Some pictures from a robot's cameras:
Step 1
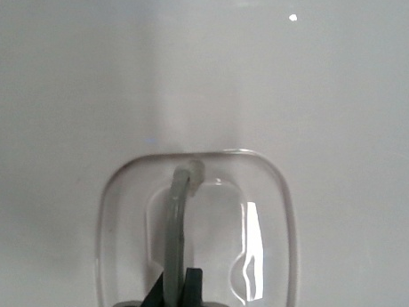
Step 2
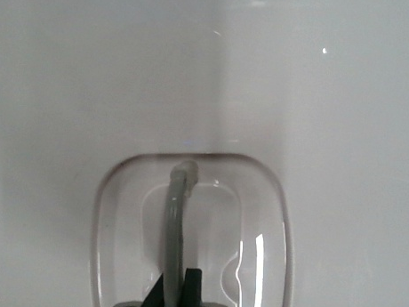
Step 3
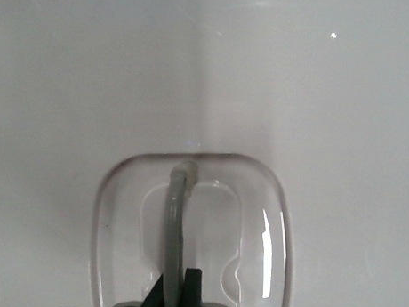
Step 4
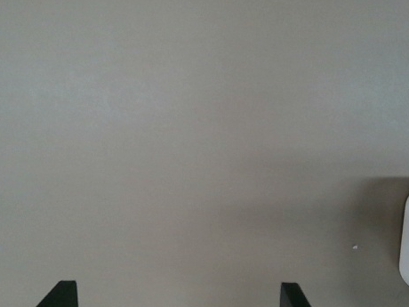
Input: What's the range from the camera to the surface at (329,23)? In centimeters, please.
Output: 58.7
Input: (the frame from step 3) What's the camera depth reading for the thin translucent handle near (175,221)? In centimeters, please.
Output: 15.3
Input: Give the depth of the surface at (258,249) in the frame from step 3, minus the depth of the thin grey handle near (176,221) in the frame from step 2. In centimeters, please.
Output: 2.5
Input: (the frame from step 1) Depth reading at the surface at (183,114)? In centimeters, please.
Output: 17.2
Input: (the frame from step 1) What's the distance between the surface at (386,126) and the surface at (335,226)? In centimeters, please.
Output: 5.7
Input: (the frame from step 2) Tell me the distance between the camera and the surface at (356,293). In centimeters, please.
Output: 17.5
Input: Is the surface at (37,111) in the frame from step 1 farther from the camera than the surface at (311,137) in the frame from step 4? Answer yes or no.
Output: no
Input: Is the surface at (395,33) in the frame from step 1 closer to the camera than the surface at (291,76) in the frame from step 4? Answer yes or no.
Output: yes
